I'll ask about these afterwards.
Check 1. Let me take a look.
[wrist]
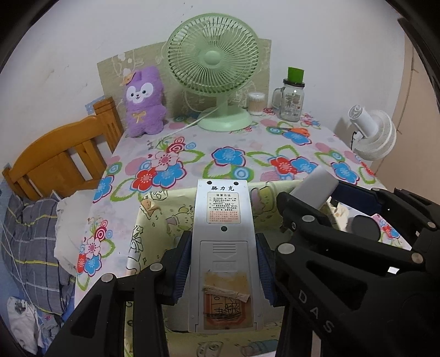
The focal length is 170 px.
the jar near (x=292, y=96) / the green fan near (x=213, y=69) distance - 28.8 cm
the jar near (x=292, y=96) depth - 44.1 cm
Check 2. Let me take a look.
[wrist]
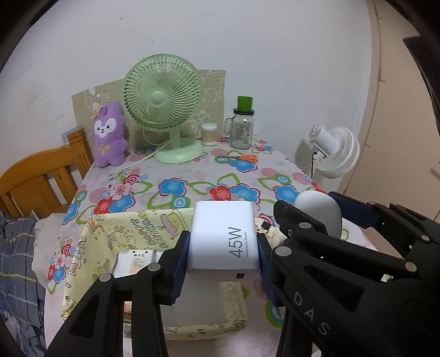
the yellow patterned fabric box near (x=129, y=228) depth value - 21.2 cm
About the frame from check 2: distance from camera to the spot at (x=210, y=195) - 38.3 cm
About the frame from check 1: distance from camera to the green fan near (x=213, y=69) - 29.0 cm
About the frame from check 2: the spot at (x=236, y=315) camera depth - 11.8 cm
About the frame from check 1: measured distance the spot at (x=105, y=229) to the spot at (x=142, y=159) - 20.0 cm
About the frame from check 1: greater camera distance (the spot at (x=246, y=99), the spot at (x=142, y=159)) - The spot at (x=246, y=99)
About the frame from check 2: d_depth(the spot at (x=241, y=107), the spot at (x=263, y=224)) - 19.4 cm
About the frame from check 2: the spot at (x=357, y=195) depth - 102.3 cm
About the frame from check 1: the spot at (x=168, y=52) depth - 26.8 cm
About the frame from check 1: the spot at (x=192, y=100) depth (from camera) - 52.3 cm
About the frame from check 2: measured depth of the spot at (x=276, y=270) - 6.5 cm
